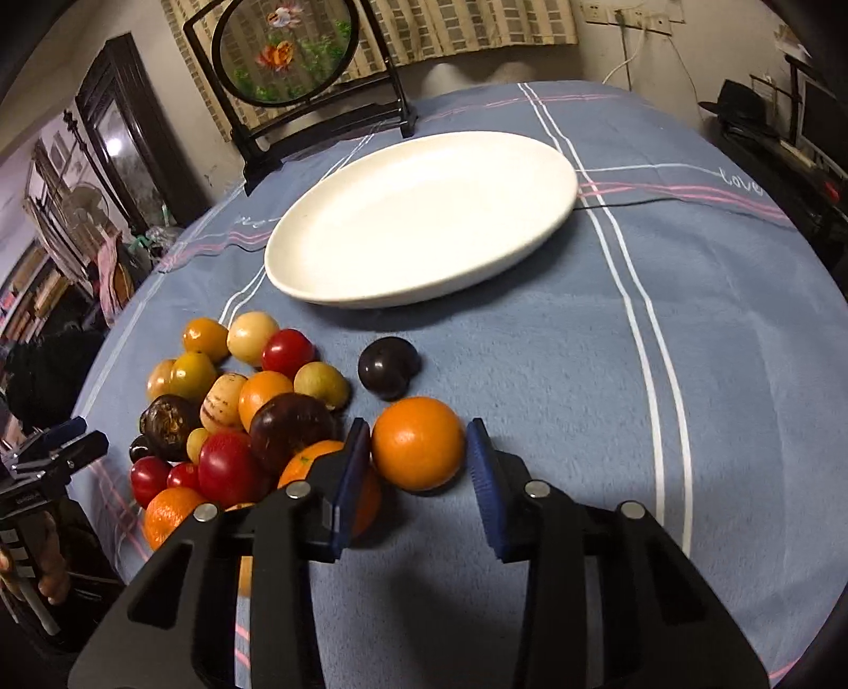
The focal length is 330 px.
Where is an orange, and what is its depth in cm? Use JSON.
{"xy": [418, 442], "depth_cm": 10.9}
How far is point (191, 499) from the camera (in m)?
0.116
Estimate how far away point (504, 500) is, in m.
0.072
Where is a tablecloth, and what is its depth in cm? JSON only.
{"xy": [583, 382], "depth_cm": 13.4}
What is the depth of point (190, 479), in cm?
13.8
